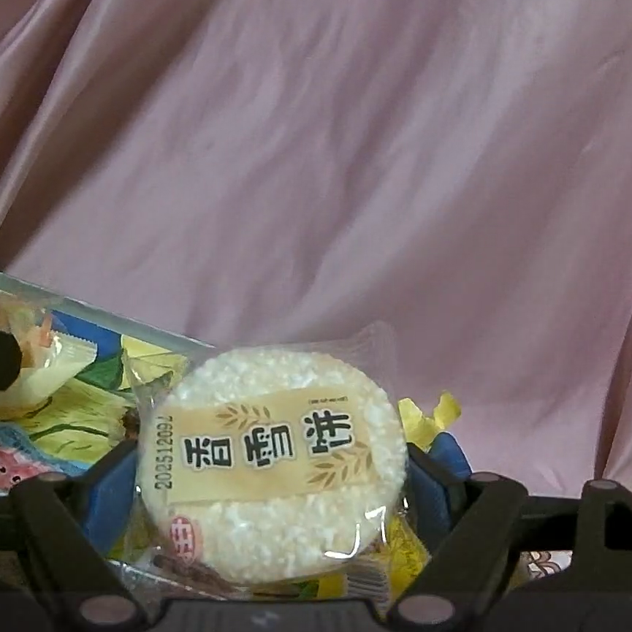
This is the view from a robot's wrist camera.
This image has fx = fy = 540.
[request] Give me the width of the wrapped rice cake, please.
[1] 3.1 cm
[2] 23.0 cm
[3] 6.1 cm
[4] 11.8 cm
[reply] 3
